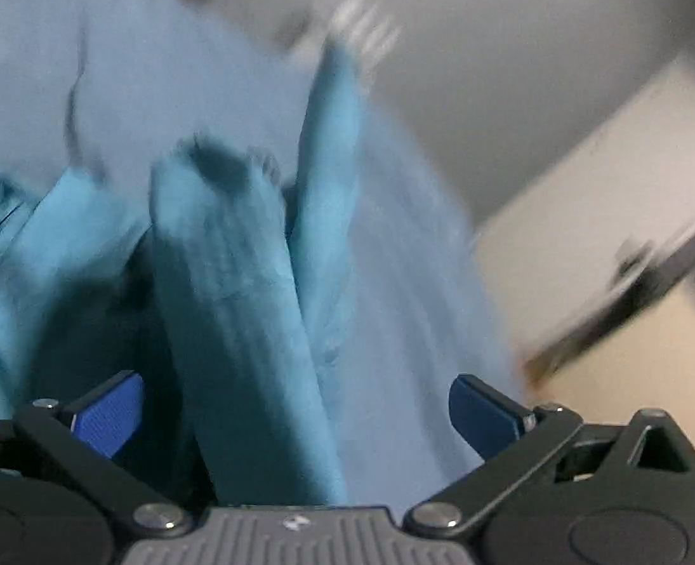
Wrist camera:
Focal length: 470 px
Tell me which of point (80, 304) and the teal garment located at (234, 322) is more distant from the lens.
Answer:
It would be point (80, 304).
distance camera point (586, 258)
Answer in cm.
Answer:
264.4cm, roughly.
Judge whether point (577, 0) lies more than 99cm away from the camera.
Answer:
Yep.
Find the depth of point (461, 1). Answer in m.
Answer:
Around 1.986m.
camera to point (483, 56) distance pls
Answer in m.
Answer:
Its depth is about 2.255m.
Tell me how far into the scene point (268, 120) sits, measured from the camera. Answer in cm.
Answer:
Point (268, 120) sits about 78.6cm away.
